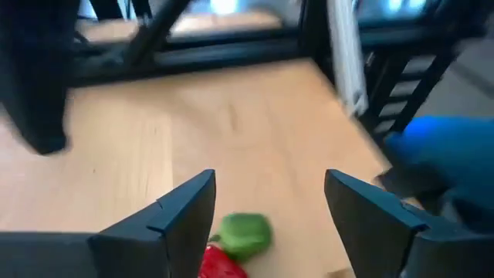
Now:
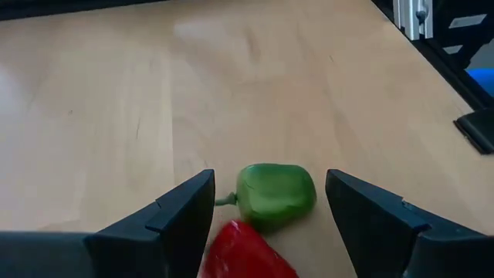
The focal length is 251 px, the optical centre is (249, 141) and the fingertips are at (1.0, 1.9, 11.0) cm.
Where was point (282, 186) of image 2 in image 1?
[249, 227]
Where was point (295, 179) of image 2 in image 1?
[258, 223]
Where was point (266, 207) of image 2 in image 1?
[238, 243]
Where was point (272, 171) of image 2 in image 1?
[243, 218]
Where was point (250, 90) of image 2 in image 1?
[231, 154]
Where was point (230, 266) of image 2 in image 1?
out of view
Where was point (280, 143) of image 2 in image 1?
[251, 195]
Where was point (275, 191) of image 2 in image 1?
[245, 232]
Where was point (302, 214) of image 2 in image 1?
[262, 249]
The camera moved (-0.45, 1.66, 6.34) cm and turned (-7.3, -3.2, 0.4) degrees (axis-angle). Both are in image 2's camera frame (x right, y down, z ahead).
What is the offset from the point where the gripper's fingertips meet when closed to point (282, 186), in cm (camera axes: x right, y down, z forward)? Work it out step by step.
Match in image 1: (249, 227)
Lens distortion: small
With the camera's turn undone = (249, 227) rotated by (7.3, 3.2, -0.4) degrees = (263, 193)
Disparity in x = 263 - 282 = -19 px
Pixels from centre = 263 - 249 = 14 px
Depth = (focal length × move right - pixels from centre × move ahead) / disparity = (251 × (-0.45) - 14 × 6.34) / (-19) = (-112.95 - 88.76) / (-19) = -201.71 / (-19) = 10.6 cm
Right of the camera = (x - centre x) × depth / focal length = (282 - 249) × 10.6 / 251 = 1.4 cm
Down from the camera = (y - centre y) × depth / focal length = (186 - 141) × 10.6 / 251 = 1.9 cm
Offset = (right, down, depth) - fingertips = (1.4, 1.9, 10.6) - (1.0, 1.9, 11.0) = (0.4, 0.0, -0.4) cm
Between the fingers? yes
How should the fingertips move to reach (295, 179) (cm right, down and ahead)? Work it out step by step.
Match in image 1: (258, 223)
Lens distortion: small
With the camera's turn undone = (258, 223) rotated by (7.3, 3.2, -0.4) degrees = (272, 189)
Disparity in x = 272 - 295 = -23 px
Pixels from centre = 272 - 249 = 23 px
Depth = (focal length × move right - pixels from centre × move ahead) / disparity = (251 × (-0.45) - 23 × 6.34) / (-23) = (-112.95 - 145.82) / (-23) = -258.77 / (-23) = 11.3 cm
Right of the camera = (x - centre x) × depth / focal length = (295 - 249) × 11.3 / 251 = 2.1 cm
Down from the camera = (y - centre y) × depth / focal length = (179 - 141) × 11.3 / 251 = 1.7 cm
Offset = (right, down, depth) - fingertips = (2.1, 1.7, 11.3) - (1.0, 1.9, 11.0) = (1.1, -0.2, 0.3) cm
Between the fingers? yes
